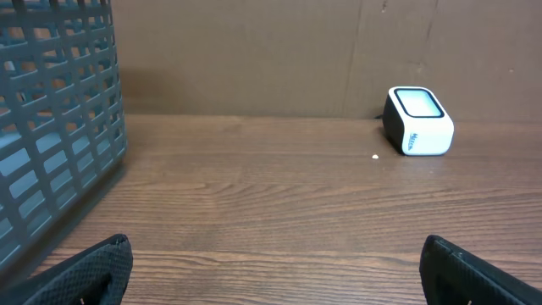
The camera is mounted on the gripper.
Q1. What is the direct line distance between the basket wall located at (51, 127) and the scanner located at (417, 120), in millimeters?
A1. 500 mm

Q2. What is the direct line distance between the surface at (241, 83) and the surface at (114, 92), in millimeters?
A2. 292 mm

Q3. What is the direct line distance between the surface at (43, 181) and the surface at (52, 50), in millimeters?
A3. 122 mm

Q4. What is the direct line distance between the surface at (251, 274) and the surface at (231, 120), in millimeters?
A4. 381 mm

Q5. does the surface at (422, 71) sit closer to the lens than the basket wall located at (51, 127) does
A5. no

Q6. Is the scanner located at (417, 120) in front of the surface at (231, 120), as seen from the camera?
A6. yes

